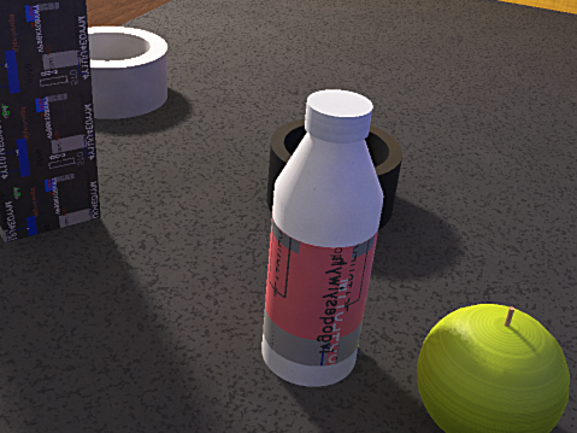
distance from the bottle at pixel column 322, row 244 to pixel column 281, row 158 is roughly one hundred seventy-one millimetres
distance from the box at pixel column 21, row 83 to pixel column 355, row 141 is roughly two hundred twenty millimetres
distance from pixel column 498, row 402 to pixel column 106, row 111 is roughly four hundred thirty-seven millimetres
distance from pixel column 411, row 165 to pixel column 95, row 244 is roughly two hundred seventy-one millimetres
